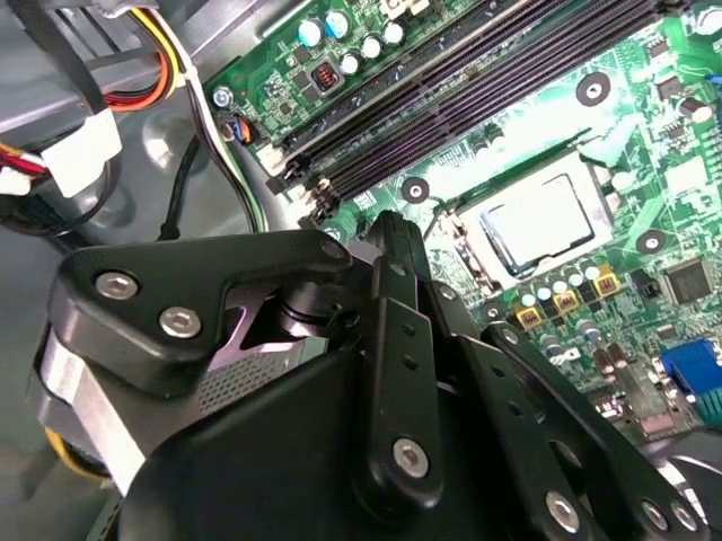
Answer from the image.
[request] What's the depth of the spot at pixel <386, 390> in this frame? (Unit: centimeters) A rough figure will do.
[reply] About 7 centimeters from the camera.
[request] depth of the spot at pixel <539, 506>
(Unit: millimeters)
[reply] Somewhere near 64 millimeters.
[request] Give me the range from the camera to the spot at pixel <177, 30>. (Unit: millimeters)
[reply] Estimated at 168 millimeters.
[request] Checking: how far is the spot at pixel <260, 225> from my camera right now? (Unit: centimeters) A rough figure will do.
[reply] About 20 centimeters from the camera.
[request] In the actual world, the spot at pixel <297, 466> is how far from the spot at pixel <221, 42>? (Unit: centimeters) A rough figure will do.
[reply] Around 16 centimeters, point to point.
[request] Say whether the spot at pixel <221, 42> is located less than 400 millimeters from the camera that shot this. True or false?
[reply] True.
